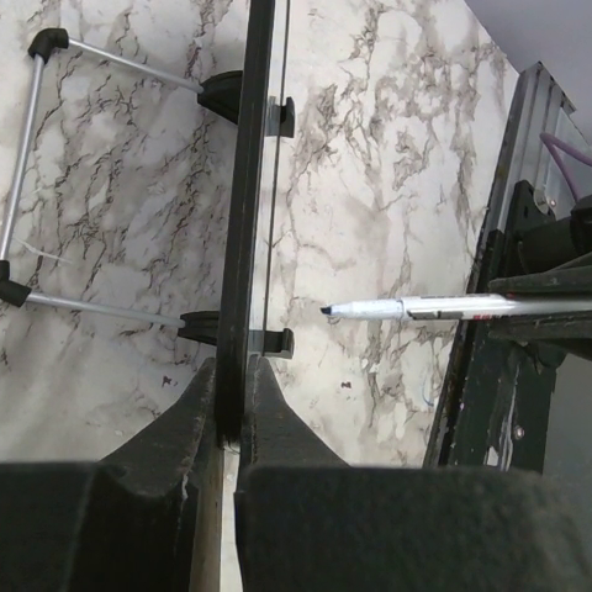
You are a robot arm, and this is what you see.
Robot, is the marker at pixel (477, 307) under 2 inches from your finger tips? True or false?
false
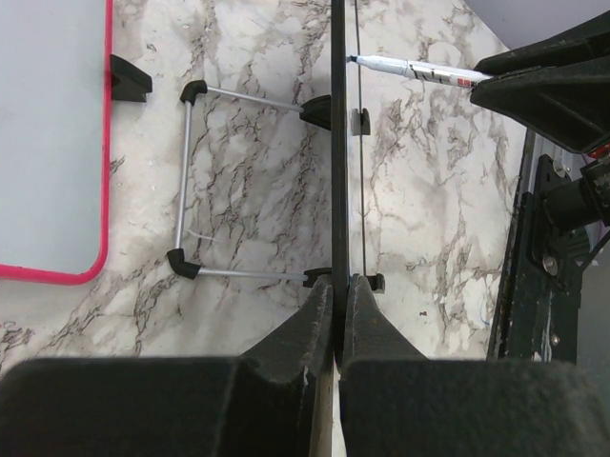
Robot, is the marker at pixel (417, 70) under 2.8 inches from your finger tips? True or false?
false
